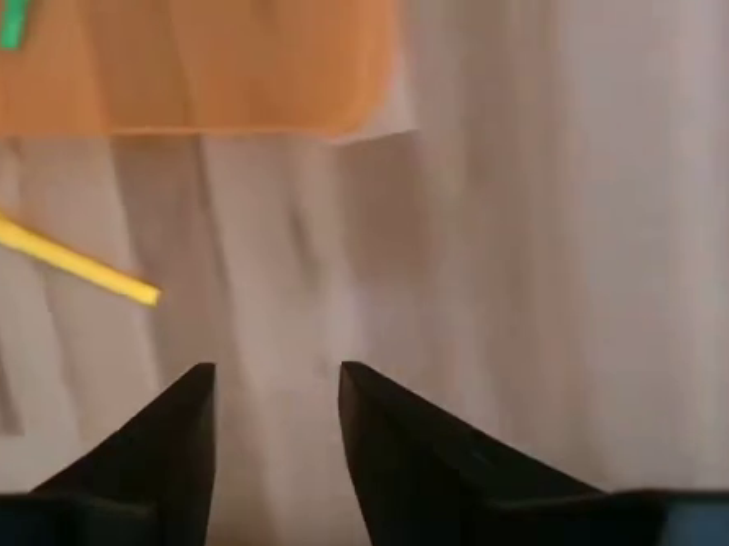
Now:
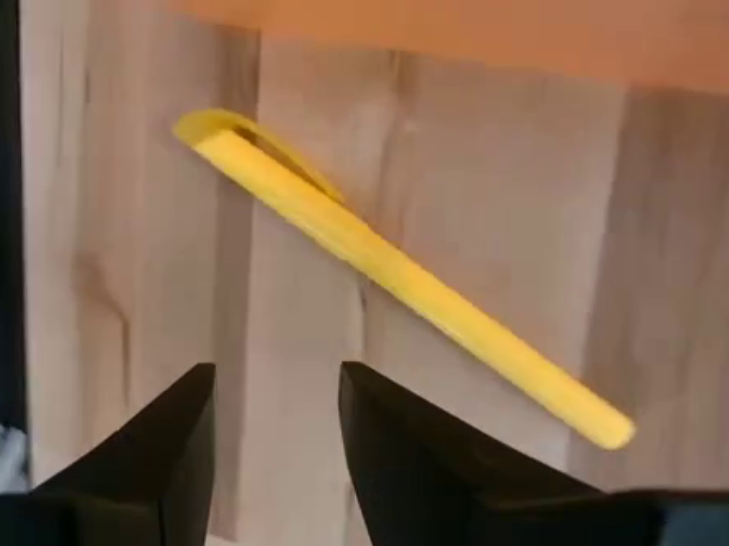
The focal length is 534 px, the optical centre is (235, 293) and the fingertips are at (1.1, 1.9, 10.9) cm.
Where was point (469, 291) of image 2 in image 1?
[79, 248]
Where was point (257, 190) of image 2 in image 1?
out of view
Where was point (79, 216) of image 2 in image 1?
out of view
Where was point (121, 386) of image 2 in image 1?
out of view
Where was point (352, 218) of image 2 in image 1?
[13, 226]
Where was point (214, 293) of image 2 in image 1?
out of view
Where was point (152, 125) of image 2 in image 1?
out of view
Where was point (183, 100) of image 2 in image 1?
out of view
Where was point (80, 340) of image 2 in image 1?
out of view
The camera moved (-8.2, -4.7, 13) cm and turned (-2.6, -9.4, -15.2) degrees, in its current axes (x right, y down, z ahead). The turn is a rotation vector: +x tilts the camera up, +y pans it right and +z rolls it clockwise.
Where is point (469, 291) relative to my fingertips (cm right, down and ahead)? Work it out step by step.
Match in image 1: (79, 248)
Lens distortion: small
Without the rotation = (79, 248) rotated by (2.6, 9.4, 15.2) degrees = (189, 198)
Shift in x = 189 − 469 = -280 px
Pixels from centre = 189 − 235 = -46 px
Depth = (focal length × move right − pixels from centre × move ahead) ÷ shift = (534 × (-8.2) − (-46) × 13) ÷ (-280) = (-4378.8 − (-598)) ÷ (-280) = -3780.8 ÷ (-280) = 13.5 cm
Right of the camera = (x − centre x) × depth ÷ focal length = (469 − 235) × 13.5 ÷ 534 = 5.9 cm
Down from the camera = (y − centre y) × depth ÷ focal length = (291 − 293) × 13.5 ÷ 534 = -0.1 cm
From the fingertips = (right, down, depth) − fingertips = (5.9, -0.1, 13.5) − (1.1, 1.9, 10.9) = (4.8, -2.0, 2.6) cm
Would closing now pinch that exact spot? no
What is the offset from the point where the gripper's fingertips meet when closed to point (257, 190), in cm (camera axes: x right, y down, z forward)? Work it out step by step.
Match in image 1: out of view, so can't triangulate
Depth ≈ 15.1 cm
Right of the camera = (x − centre x) × depth ÷ focal length = (257 − 235) × 15.1 ÷ 534 = 0.6 cm
Down from the camera = (y − centre y) × depth ÷ focal length = (190 − 293) × 15.1 ÷ 534 = -2.9 cm
From the fingertips = (right, down, depth) − fingertips = (0.6, -2.9, 15.1) − (1.1, 1.9, 10.9) = (-0.5, -4.8, 4.2) cm
Would closing now pinch that exact spot? no
